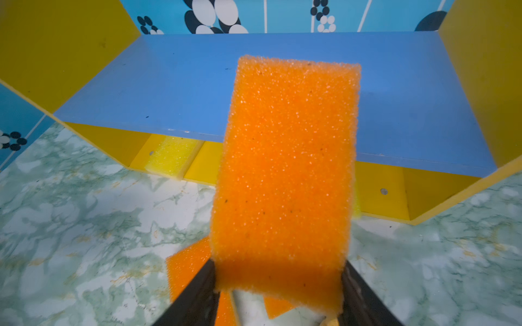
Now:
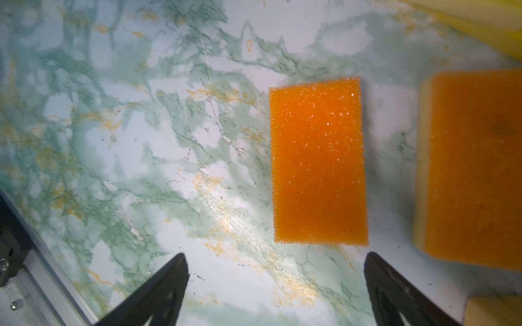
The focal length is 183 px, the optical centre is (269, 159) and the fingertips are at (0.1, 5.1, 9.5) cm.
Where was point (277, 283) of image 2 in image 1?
out of view
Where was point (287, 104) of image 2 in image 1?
[177, 263]
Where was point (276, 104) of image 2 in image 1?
[170, 266]
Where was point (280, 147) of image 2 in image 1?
[175, 293]
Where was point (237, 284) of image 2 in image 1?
out of view
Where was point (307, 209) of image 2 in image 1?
out of view
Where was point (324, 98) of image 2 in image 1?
[197, 251]
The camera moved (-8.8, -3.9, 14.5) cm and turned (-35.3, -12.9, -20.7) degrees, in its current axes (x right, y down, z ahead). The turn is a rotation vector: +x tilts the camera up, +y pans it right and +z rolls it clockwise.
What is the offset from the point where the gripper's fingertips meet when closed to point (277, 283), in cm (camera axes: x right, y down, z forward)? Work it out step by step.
Match in image 1: out of view, so can't triangulate
Depth by eye ≈ 16.4 cm
Right of the camera ≈ 0.7 cm
Down from the camera ≈ 10.4 cm
Offset = (right, down, depth) - fingertips = (0.7, 10.4, 16.4) - (0.1, 5.1, 9.5) = (0.6, 5.3, 6.9) cm
Would closing now pinch that exact spot? no
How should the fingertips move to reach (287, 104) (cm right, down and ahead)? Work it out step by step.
Match in image 1: (177, 263)
Lens distortion: small
Without the rotation = (177, 263) rotated by (35.3, 12.9, 20.7) degrees = (223, 114)
Parallax in x = 223 - 287 = -64 px
Pixels from centre = 223 - 269 = -46 px
Depth = (focal length · move right - pixels from centre · move ahead) / parallax = (183 · (-8.8) - (-46) · 14.5) / (-64) = (-1610.4 - (-667)) / (-64) = -943.4 / (-64) = 14.7 cm
Right of the camera ≈ 1.4 cm
Down from the camera ≈ -4.1 cm
Offset = (right, down, depth) - fingertips = (1.4, -4.1, 14.7) - (0.1, 5.1, 9.5) = (1.3, -9.2, 5.2) cm
Would closing now pinch that exact spot? no
